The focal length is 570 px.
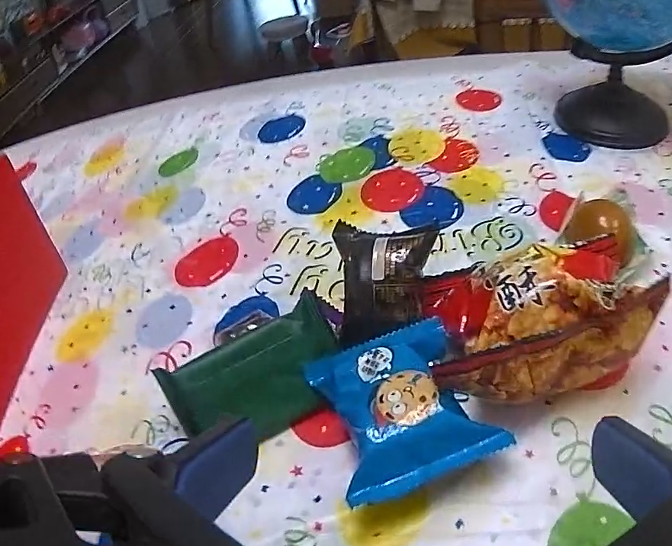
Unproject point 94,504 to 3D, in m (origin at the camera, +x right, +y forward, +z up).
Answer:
(-0.041, 0.081, -0.037)

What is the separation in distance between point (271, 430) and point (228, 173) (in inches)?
10.14

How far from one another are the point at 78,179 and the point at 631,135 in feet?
1.628

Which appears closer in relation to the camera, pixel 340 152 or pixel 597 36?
pixel 597 36

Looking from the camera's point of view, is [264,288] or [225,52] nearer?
[264,288]

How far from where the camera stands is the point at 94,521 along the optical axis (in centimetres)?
8.2

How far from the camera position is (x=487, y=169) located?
390 millimetres

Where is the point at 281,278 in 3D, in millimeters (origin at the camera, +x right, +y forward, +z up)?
(-33, 341, -3)

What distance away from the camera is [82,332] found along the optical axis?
344 millimetres

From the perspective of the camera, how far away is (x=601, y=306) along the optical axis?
0.674ft

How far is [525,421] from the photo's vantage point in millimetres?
235

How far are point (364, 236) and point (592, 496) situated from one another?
164 millimetres

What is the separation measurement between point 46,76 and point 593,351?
348.3cm

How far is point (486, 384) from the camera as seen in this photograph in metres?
0.215

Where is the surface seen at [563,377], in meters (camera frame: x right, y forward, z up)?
(0.092, 0.217, -0.043)

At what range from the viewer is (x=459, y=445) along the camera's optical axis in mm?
207

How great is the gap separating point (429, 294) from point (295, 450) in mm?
100

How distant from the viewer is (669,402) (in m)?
0.223

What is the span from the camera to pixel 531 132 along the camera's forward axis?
1.361 feet

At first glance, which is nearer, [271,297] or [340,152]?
[271,297]

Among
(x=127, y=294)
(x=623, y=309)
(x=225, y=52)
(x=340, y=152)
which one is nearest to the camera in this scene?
(x=623, y=309)

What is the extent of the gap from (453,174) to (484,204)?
4.4cm

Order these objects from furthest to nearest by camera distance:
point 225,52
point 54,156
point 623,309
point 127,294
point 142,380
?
point 225,52 > point 54,156 > point 127,294 > point 142,380 > point 623,309
